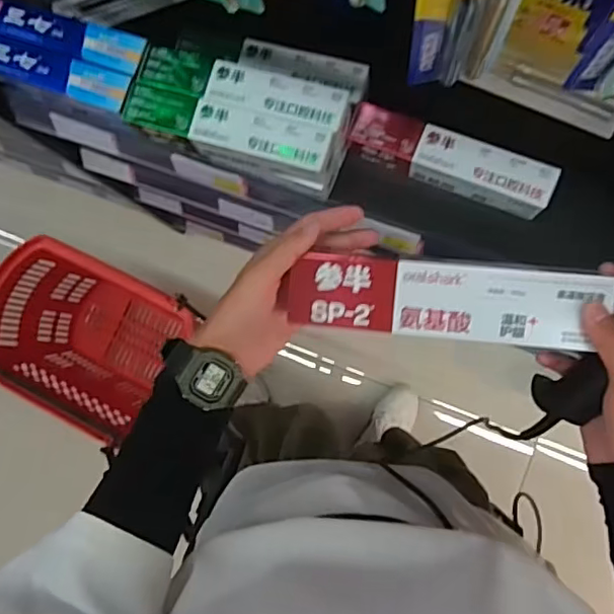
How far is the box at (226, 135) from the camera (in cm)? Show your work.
Endpoints: (130, 90), (343, 150)
Physical span ≈ 23.8 cm
Span in pixels = √((343 − 130)² + (150 − 90)²) = 221 px
Focal length ≈ 590 px
Distance from the camera = focal length × physical span / span in pixels = 590 × 23.8 / 221 = 63.5 cm
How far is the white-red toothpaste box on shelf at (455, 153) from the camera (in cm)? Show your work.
Endpoints: (351, 128), (552, 197)
Physical span ≈ 23.4 cm
Span in pixels = √((552 − 351)² + (197 − 128)²) = 213 px
Distance from the camera = focal length × physical span / span in pixels = 590 × 23.4 / 213 = 64.8 cm
